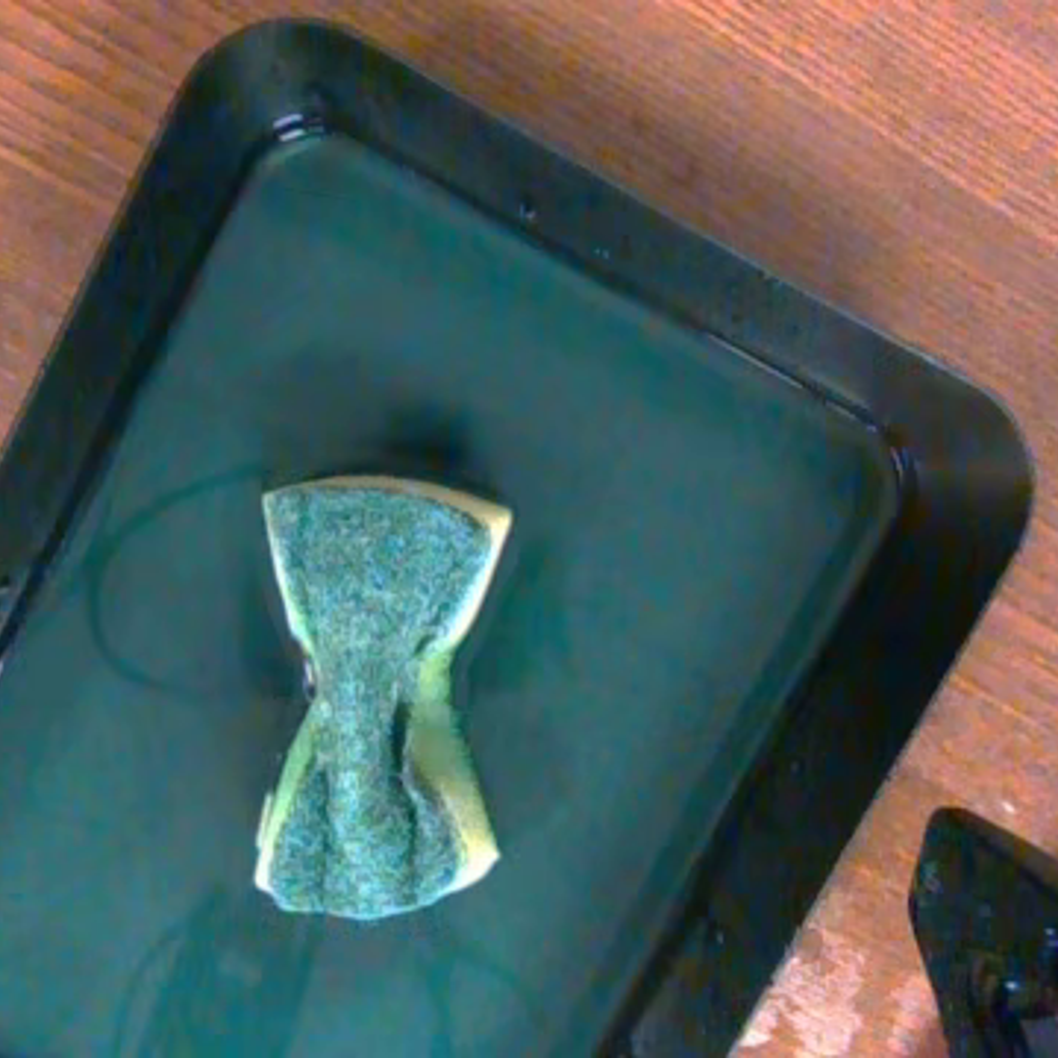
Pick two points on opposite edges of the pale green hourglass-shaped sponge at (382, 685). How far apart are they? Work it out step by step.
True size ~ 9.6 cm
Endpoints: (377, 918), (388, 481)
Apparent size = sqrt((388 - 377)**2 + (918 - 481)**2) = 437 px
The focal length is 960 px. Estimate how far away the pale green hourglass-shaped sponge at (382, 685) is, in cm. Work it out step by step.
Distance = focal length * true size / apparent size = 960 * 9.6 / 437 = 21.1 cm
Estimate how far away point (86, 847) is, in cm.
23.0
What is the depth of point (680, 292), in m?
0.22
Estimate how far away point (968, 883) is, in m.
0.09
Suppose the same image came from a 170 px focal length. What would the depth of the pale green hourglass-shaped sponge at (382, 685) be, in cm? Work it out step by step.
Distance = focal length * true size / apparent size = 170 * 9.6 / 437 = 3.7 cm
